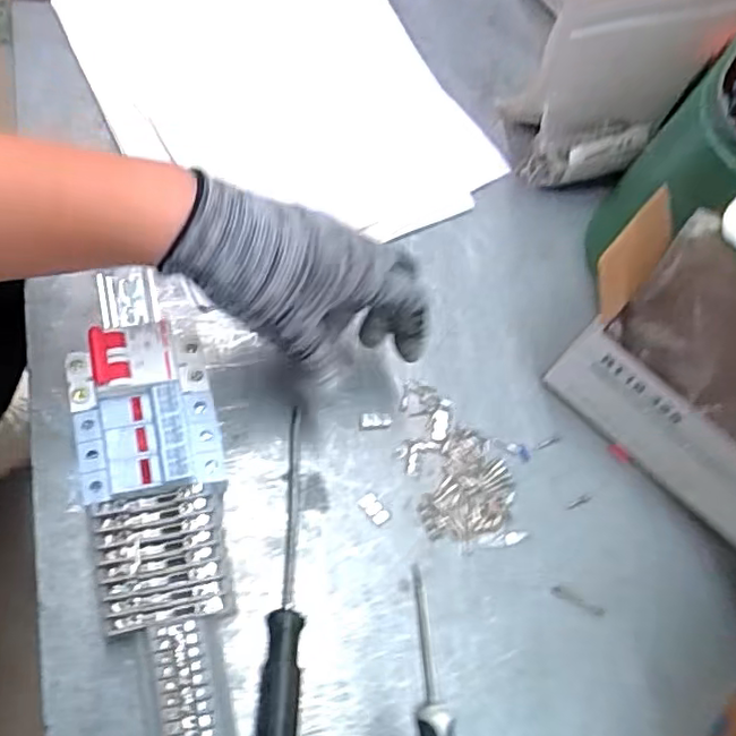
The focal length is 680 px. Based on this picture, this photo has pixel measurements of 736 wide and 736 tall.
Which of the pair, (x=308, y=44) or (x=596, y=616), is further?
(x=308, y=44)

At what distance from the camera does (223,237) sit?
0.988 ft

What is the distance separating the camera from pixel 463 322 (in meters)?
0.477

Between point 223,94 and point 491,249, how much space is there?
265 mm

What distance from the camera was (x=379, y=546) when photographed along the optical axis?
0.399 meters

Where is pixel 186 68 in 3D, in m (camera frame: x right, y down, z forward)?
(-0.154, -0.250, 0.560)

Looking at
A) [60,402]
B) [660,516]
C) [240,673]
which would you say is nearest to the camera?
[240,673]

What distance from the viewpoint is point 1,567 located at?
694mm

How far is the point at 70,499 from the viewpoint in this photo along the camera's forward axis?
370 millimetres

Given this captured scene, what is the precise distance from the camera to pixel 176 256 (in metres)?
0.294

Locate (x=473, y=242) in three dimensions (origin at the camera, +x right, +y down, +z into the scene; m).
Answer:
(0.070, -0.087, 0.500)

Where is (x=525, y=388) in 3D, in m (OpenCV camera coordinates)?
(0.098, 0.015, 0.464)

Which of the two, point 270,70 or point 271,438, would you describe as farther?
point 270,70

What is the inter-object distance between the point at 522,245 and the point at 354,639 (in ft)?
0.974

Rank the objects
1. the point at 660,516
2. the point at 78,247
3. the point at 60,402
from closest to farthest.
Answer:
1. the point at 78,247
2. the point at 60,402
3. the point at 660,516

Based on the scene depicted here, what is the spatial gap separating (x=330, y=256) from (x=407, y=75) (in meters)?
0.280

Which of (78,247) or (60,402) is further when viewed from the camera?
(60,402)

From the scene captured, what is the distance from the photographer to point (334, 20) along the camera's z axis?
0.545m

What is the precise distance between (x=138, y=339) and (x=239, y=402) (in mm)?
91

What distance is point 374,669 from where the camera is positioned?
373 millimetres

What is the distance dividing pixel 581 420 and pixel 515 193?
0.175m

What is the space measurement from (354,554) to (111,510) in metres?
0.144

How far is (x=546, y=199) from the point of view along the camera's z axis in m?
0.530
